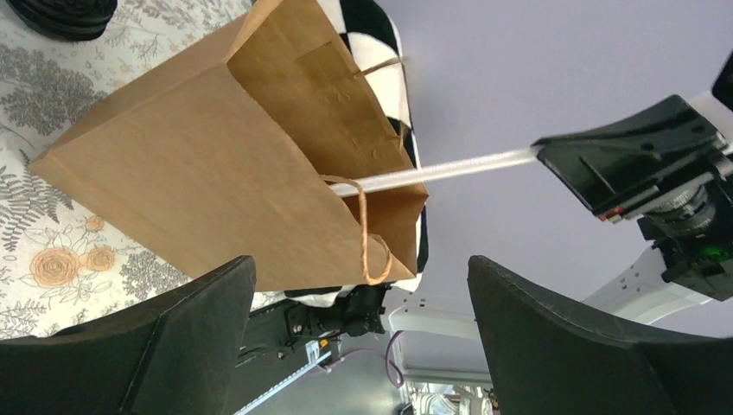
the brown paper bag located at <197, 156> approach depth from the fingertips: 12.9 cm
the brown paper bag located at <197, 156> offset from gripper (L/R): left by 12.6 cm
